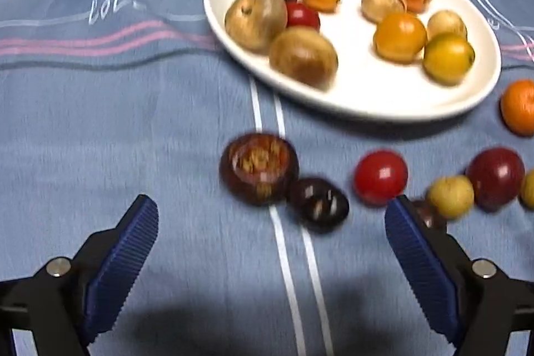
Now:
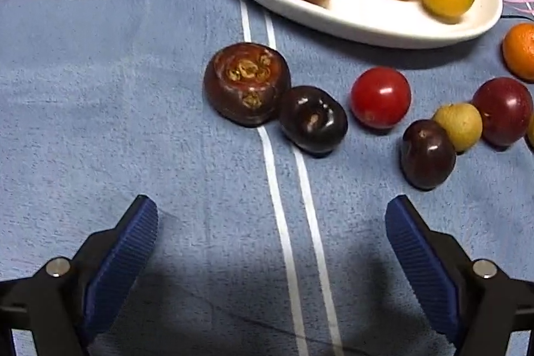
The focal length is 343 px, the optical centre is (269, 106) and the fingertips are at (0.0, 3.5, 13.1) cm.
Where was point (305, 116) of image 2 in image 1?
[312, 204]
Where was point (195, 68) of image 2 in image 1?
[211, 152]
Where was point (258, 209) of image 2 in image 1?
[270, 282]
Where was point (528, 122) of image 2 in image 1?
[520, 186]
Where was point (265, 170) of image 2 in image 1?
[277, 249]
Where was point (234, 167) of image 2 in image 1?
[249, 247]
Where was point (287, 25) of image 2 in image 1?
[295, 107]
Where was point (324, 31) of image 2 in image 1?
[329, 113]
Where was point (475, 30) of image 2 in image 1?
[473, 99]
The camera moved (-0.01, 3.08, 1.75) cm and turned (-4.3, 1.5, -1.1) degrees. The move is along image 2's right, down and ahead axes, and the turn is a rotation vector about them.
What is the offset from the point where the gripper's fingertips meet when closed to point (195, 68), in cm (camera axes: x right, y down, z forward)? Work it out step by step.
Same point in image 1: (211, 152)
Lens distortion: small
Without the rotation = (211, 152) rotated by (4.3, -1.5, 1.1) degrees = (202, 125)
Parallax in y = 125 - 68 = 57 px
Pixels from centre = 125 - 106 = 19 px
Depth = (focal length * move down - pixels from centre * move ahead) / parallax = (343 * 3.08 - 19 * 1.75) / 57 = (1056.44 - 33.25) / 57 = 1023.19 / 57 = 18.0 cm
Right of the camera = (x - centre x) * depth / focal length = (195 - 269) * 18.0 / 343 = -3.9 cm
Down from the camera = (y - centre y) * depth / focal length = (68 - 106) * 18.0 / 343 = -2.0 cm
Offset = (right, down, depth) - fingertips = (-3.9, -2.0, 18.0) - (0.0, 3.5, 13.1) = (-3.9, -5.5, 4.9) cm
If I closed now, would that point be between the fingertips? no
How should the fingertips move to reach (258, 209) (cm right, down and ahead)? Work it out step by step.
Same point in image 1: (270, 282)
Lens distortion: too large to triangulate
Estimated depth ~ 13.5 cm
Right of the camera ~ -0.5 cm
Down from the camera ~ 4.2 cm
Offset = (right, down, depth) - fingertips = (-0.5, 4.2, 13.5) - (0.0, 3.5, 13.1) = (-0.5, 0.7, 0.4) cm
If I closed now, would that point be between the fingertips? yes
